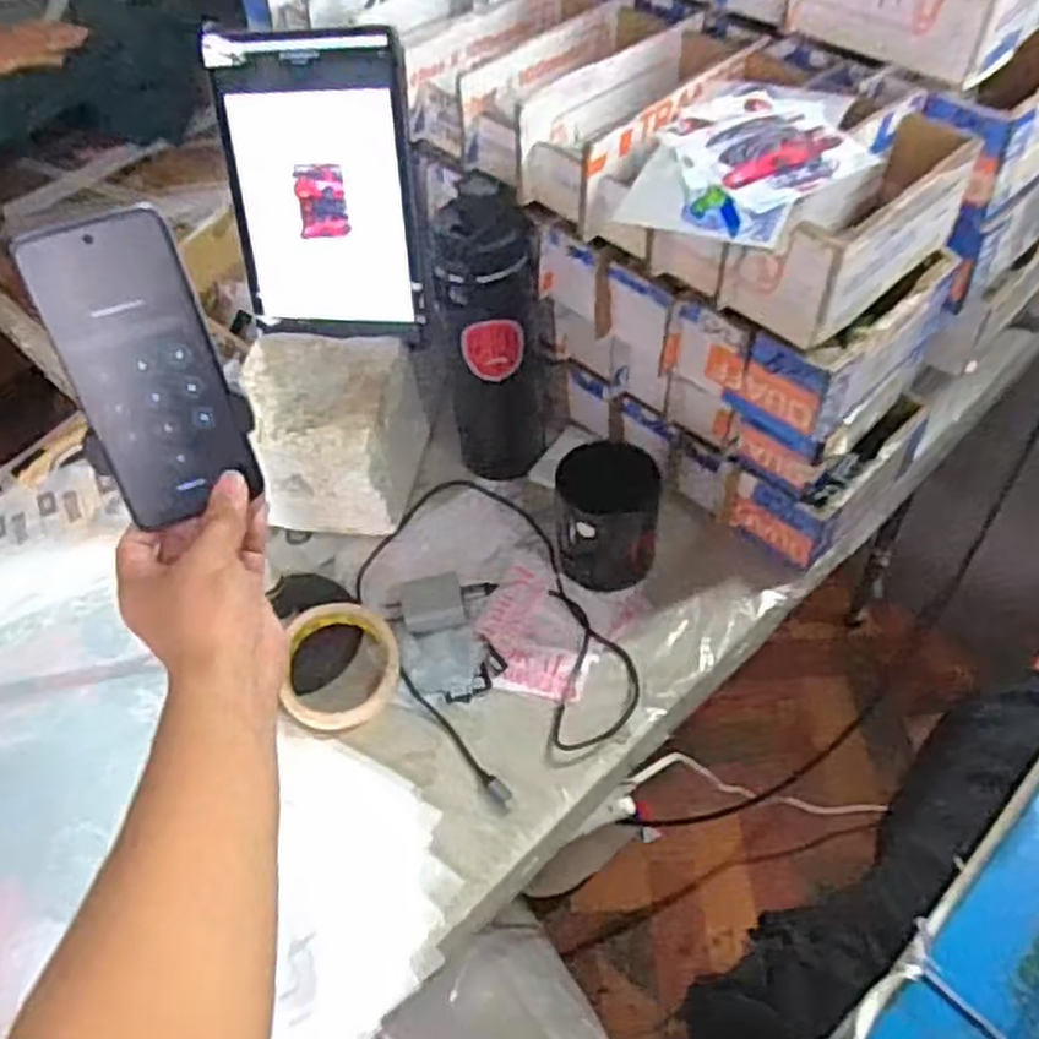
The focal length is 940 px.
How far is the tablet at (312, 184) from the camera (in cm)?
76.8
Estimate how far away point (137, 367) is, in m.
0.504
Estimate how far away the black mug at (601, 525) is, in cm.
75.3
